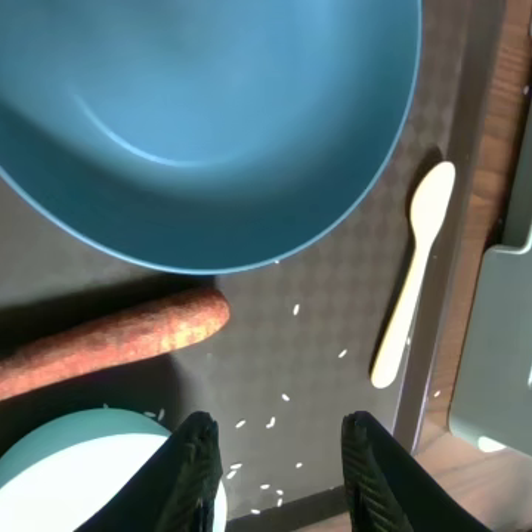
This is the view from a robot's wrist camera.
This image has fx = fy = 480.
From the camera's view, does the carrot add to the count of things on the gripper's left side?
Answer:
Yes
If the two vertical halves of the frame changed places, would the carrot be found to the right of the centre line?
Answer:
Yes
